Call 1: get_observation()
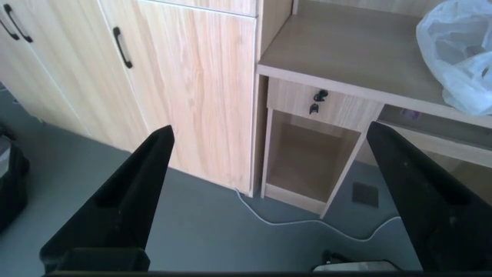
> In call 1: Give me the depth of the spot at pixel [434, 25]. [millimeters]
598 millimeters, roughly.
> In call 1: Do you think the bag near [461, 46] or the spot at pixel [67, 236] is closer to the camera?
It looks like the spot at pixel [67, 236] is nearer.
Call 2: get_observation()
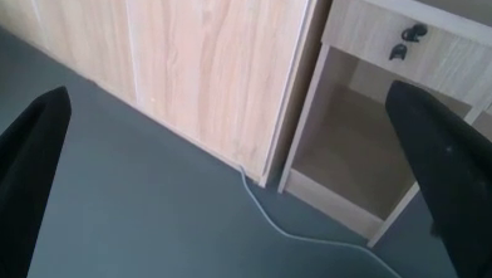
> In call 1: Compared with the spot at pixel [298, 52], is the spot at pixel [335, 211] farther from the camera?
Yes.
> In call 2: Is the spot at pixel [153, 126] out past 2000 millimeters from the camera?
No.
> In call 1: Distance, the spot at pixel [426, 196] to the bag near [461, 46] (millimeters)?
Around 662 millimeters.
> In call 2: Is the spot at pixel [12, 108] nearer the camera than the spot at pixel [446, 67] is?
No.
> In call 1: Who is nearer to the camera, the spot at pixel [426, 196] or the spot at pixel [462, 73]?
The spot at pixel [426, 196], it seems.
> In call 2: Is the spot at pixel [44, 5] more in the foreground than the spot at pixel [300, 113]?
No.
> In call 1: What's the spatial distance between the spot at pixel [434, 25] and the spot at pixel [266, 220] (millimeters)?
Roughly 759 millimeters in a straight line.
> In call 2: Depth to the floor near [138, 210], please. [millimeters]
It's roughly 978 millimeters from the lens.
